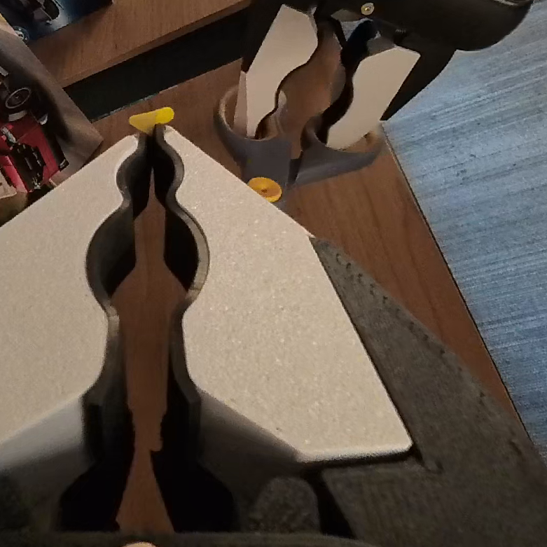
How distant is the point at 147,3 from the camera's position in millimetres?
577

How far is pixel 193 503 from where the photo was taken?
1.006 feet

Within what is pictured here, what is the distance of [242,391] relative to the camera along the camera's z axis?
2.93 inches

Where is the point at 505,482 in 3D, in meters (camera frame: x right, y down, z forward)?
(0.023, 0.021, 0.072)

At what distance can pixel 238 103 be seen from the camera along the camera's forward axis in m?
0.29

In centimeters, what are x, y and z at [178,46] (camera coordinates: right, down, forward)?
(-10.1, -23.4, 54.5)

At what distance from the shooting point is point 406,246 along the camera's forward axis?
346 mm

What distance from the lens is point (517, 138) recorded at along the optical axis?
176.9 cm

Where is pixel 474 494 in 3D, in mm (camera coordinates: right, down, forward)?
(19, 22, 70)

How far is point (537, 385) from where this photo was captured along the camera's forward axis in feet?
4.80

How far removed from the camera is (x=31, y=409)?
67 millimetres

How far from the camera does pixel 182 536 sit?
5.7 centimetres
